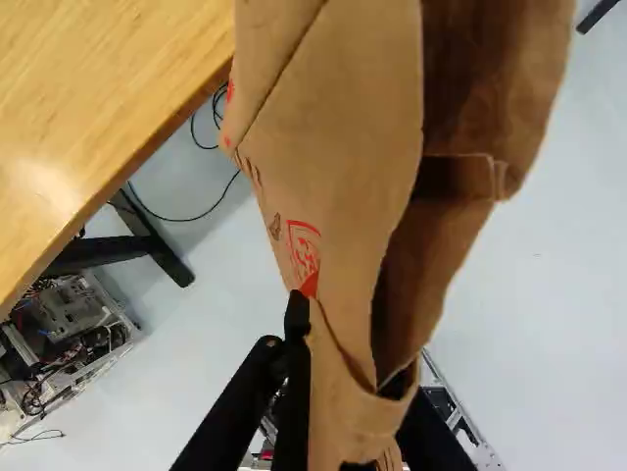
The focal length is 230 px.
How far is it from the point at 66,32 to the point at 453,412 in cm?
95.9

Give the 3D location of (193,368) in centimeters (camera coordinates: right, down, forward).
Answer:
(-58.9, 56.4, 107.1)

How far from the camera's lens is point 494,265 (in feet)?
3.005

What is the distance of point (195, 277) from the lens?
1029 millimetres

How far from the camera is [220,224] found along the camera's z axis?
39.24 inches

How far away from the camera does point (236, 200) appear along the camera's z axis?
3.219ft

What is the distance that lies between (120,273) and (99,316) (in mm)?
208

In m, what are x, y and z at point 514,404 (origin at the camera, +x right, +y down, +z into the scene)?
(0.813, 0.671, 0.963)

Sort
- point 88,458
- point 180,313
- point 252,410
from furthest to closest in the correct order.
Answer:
point 88,458 → point 180,313 → point 252,410

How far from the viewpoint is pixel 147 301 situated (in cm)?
106.0

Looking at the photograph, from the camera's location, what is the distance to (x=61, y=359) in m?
0.787

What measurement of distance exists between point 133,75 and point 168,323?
1.087m

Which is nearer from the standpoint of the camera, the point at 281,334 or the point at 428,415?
the point at 428,415

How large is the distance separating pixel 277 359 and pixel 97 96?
1.170 feet

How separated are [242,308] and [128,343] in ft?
1.602

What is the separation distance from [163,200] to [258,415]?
3.761 feet

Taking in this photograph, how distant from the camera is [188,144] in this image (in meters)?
0.976

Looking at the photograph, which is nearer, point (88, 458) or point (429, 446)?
point (429, 446)

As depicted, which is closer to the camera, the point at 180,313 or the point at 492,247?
the point at 492,247

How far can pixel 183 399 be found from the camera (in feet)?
3.582

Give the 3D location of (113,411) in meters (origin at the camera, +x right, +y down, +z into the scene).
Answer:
(-1.038, 0.826, 1.134)

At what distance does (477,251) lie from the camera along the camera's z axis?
919 mm

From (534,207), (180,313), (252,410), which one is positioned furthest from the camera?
(180,313)
